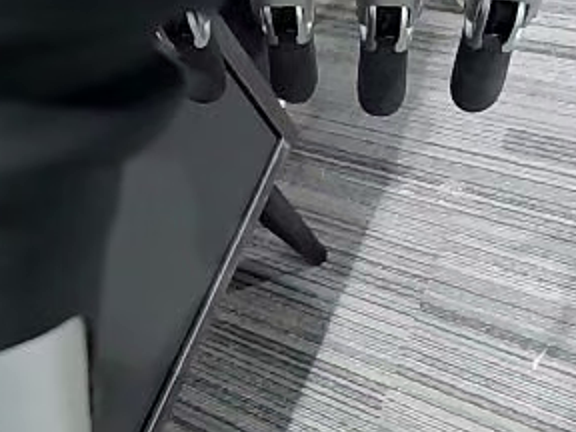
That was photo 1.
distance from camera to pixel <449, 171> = 27.0 inches
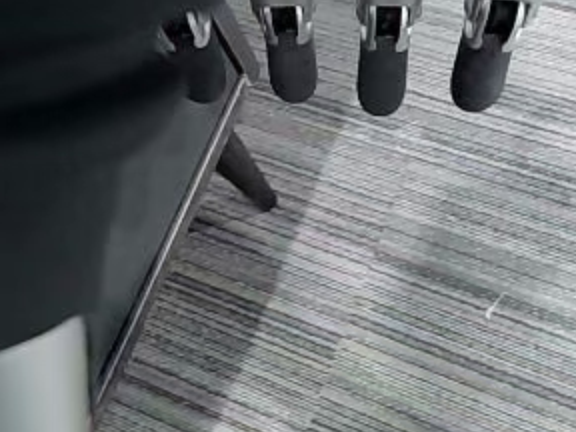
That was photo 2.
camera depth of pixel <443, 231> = 24.4 inches
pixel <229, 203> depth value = 26.8 inches
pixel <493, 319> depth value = 22.9 inches
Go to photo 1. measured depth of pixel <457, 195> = 26.5 inches
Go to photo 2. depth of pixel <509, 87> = 25.6 inches
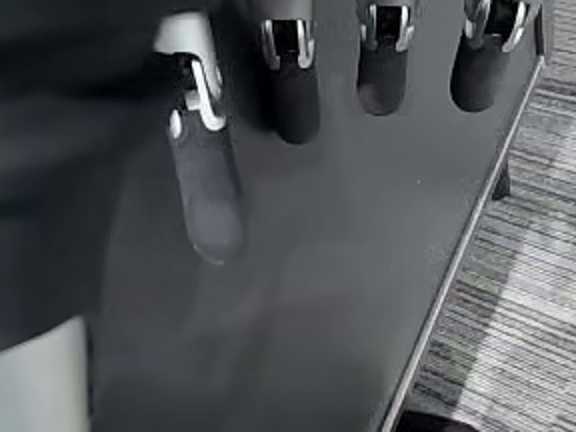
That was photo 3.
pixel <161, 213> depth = 6.9 inches
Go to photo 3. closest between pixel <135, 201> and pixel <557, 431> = pixel <135, 201>
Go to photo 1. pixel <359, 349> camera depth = 25.3 inches
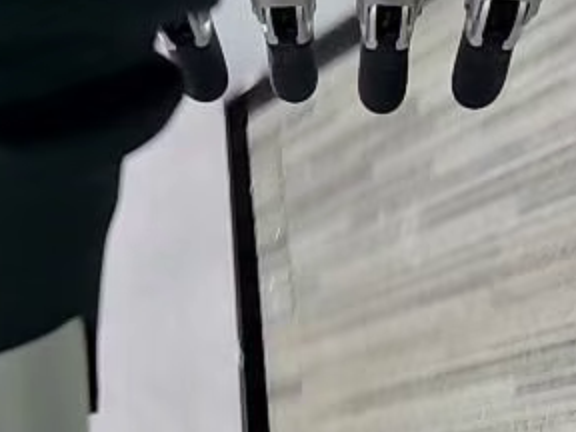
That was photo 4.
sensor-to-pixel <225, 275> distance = 40.1 inches
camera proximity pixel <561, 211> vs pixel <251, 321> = pixel <561, 211>
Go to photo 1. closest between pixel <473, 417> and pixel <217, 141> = pixel <217, 141>
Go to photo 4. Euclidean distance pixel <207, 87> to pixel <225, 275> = 33.8 inches
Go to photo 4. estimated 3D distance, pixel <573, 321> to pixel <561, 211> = 5.0 inches
